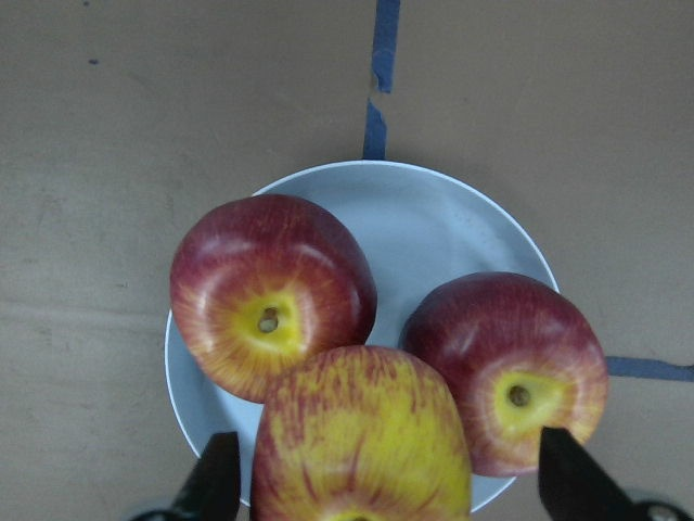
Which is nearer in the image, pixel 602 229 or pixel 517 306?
pixel 517 306

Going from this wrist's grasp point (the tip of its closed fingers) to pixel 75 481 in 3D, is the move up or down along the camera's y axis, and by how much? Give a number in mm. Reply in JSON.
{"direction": "down", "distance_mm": 57}

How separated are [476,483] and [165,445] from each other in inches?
6.13

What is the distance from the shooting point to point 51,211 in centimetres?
23.4

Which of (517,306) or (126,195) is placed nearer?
(517,306)

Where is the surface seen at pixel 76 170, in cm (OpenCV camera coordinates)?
(-12.5, -4.2, 23.0)

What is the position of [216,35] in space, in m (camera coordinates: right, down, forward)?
(-0.057, -0.099, 0.218)

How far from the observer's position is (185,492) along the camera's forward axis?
0.114m

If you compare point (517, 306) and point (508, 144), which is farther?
point (508, 144)

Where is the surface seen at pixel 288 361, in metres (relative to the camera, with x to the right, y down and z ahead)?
(-0.021, 0.034, 0.174)

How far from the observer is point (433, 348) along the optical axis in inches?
7.29

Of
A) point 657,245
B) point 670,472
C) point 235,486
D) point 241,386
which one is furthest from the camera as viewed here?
point 670,472

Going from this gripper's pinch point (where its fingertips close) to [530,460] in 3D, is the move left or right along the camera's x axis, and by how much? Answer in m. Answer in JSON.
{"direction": "right", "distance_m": 0.052}

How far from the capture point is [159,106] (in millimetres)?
224

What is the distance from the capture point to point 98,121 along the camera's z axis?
0.740 feet

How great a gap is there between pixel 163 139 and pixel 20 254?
0.090 m

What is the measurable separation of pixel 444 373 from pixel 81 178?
18.2 centimetres

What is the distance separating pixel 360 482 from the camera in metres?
0.118

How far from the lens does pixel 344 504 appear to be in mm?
117

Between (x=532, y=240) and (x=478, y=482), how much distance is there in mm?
115

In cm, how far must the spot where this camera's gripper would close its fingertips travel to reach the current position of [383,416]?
4.1

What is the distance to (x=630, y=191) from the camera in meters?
0.233

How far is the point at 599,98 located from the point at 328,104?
0.121m

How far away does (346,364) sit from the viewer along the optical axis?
0.452ft

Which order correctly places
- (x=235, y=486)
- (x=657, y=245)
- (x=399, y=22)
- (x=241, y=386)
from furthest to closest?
1. (x=657, y=245)
2. (x=399, y=22)
3. (x=241, y=386)
4. (x=235, y=486)

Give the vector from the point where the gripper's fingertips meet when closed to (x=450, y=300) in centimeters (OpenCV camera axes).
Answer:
(2.7, -4.3, 3.1)

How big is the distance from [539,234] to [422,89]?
87 mm
